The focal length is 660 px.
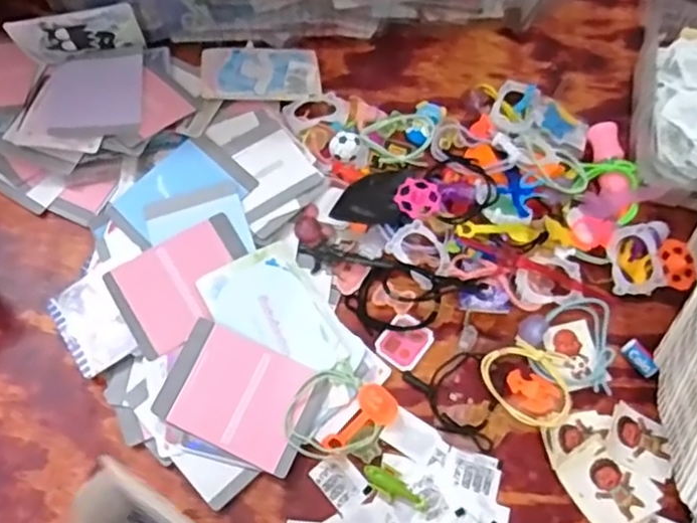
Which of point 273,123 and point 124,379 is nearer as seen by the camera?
point 124,379

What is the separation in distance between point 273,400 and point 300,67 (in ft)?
0.813

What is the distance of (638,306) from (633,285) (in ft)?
0.050

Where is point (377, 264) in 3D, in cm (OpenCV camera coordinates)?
(1.9, 0.2, 42.8)

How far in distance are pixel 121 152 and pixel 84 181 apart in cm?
3.4

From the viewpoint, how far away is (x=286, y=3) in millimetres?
474

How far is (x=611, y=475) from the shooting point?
391 millimetres

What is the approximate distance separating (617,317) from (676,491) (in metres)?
0.107

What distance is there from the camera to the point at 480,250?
43.1cm

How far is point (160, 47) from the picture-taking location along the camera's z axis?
495 millimetres

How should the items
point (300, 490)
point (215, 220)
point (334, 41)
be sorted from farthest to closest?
1. point (334, 41)
2. point (215, 220)
3. point (300, 490)

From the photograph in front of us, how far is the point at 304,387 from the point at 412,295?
9.3 centimetres

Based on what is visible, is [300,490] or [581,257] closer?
[300,490]

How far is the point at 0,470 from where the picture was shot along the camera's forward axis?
37.5 cm

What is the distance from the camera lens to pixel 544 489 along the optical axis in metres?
0.387

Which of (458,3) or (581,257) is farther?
(458,3)

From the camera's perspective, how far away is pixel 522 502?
1.258ft

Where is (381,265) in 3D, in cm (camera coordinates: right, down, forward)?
(2.1, 0.2, 42.8)

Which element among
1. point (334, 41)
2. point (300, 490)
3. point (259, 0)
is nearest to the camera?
point (300, 490)

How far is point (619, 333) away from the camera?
0.431 meters

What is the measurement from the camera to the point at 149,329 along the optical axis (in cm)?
40.2

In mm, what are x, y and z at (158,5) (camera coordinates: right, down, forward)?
(-136, -183, 464)

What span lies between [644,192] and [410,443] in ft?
0.739
